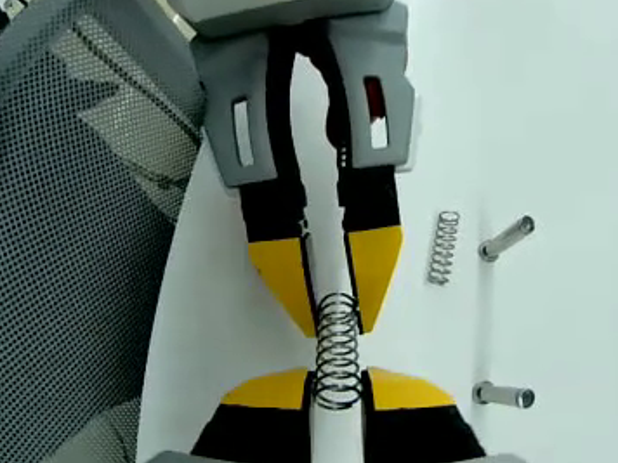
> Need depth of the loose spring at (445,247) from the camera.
24.8 centimeters
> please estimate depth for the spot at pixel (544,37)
33.1 centimeters
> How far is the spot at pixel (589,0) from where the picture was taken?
37.5 centimeters
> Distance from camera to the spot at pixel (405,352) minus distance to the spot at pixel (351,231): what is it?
9.0 centimeters
